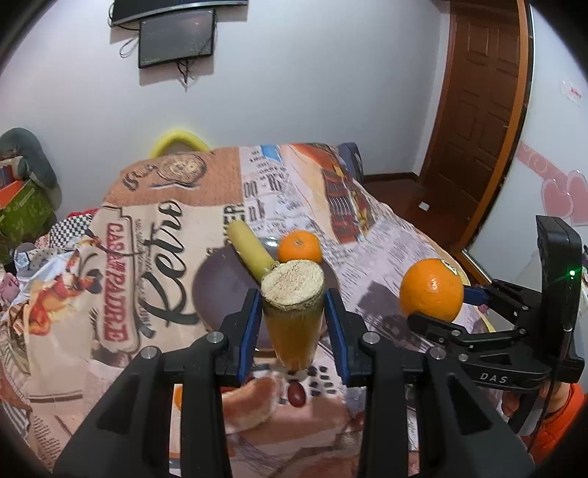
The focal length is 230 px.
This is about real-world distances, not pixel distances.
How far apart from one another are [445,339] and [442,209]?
6.641 feet

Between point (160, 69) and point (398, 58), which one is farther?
point (398, 58)

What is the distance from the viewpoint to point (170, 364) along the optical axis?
0.062 metres

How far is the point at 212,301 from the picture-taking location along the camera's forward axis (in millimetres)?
265

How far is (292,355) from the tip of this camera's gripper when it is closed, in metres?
0.047

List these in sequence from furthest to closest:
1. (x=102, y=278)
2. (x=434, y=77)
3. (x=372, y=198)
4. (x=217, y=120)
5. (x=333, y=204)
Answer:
(x=434, y=77)
(x=217, y=120)
(x=372, y=198)
(x=333, y=204)
(x=102, y=278)

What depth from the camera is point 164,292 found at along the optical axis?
0.273 meters

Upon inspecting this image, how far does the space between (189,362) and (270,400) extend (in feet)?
0.530

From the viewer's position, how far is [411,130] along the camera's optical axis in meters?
1.713

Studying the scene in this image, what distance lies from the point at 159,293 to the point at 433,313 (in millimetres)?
326

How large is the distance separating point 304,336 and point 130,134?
4.508 feet

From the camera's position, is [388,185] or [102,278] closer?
[102,278]

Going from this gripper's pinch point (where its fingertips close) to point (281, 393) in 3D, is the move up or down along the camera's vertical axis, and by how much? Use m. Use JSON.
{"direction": "down", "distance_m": 0.121}

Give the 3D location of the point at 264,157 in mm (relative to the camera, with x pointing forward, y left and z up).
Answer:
(569, 81, 211)

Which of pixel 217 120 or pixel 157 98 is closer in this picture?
pixel 157 98

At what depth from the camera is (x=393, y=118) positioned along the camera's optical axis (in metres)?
1.565

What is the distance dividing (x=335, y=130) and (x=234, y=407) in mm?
1629

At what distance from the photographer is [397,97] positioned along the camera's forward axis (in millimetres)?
1438

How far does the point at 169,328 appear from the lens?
0.762 feet

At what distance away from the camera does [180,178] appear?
47.0 cm

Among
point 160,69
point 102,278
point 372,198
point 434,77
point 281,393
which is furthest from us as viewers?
point 434,77

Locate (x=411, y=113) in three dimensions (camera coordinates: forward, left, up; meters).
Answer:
(1.590, -1.032, 1.089)

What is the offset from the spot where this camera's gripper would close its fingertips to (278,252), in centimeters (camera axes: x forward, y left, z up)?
(19.2, 2.3, 1.3)

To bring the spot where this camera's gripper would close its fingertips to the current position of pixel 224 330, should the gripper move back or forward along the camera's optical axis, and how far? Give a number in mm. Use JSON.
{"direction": "back", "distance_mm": 45}

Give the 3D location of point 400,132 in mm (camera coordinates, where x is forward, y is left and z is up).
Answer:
(1685, -935, 920)

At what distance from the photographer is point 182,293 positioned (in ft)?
0.914

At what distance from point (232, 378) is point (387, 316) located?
0.269m
